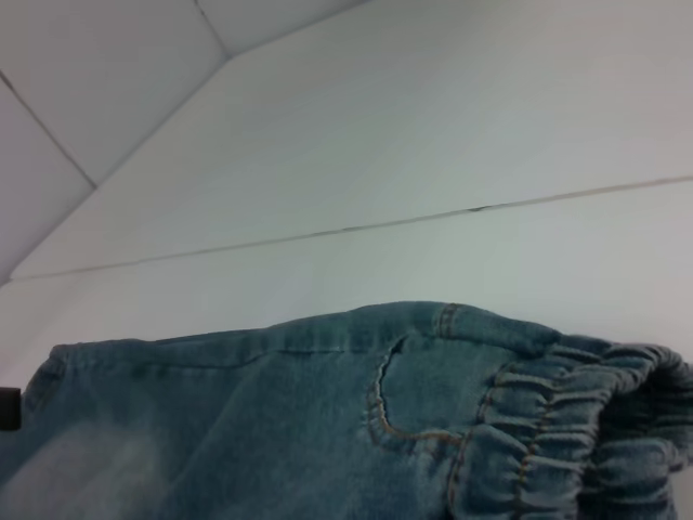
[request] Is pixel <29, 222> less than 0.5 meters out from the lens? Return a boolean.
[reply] false
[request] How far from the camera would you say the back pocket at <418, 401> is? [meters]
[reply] Roughly 0.287 meters.
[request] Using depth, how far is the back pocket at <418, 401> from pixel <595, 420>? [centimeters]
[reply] I get 8.8 centimeters.
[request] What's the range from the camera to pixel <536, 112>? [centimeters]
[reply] Roughly 50.5 centimeters from the viewpoint.
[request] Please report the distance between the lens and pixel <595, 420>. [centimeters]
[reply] Approximately 21.5 centimeters.
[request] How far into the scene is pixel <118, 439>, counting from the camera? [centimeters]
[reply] That's 45.1 centimeters.
